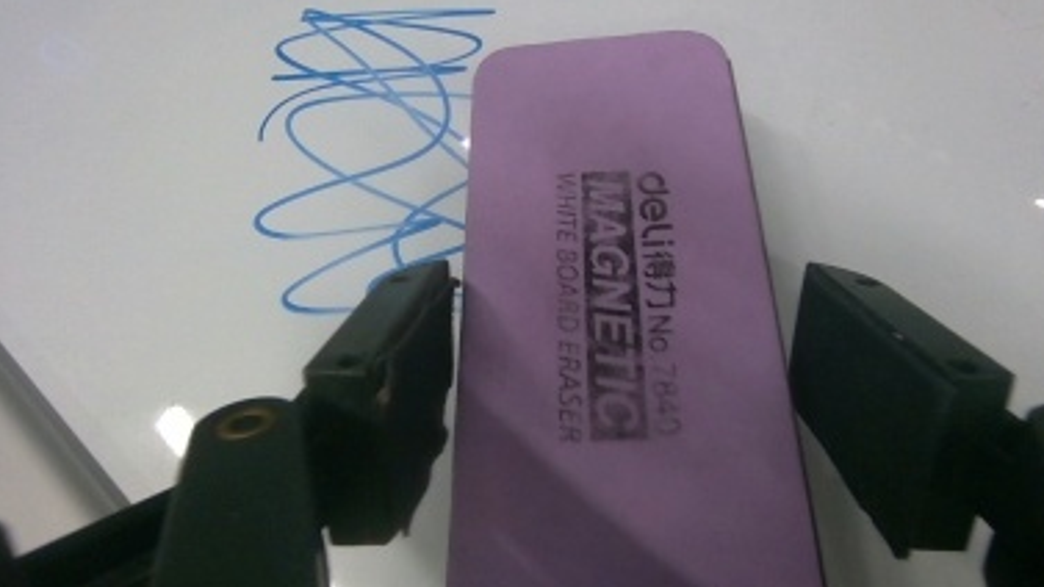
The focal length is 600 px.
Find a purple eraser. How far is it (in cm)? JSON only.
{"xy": [632, 502], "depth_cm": 7.7}
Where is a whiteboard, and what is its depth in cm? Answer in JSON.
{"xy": [195, 192], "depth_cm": 15.0}
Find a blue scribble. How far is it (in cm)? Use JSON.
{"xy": [383, 70], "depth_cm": 16.0}
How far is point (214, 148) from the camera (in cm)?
15.5
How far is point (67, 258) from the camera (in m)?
0.146
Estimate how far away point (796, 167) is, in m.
0.137
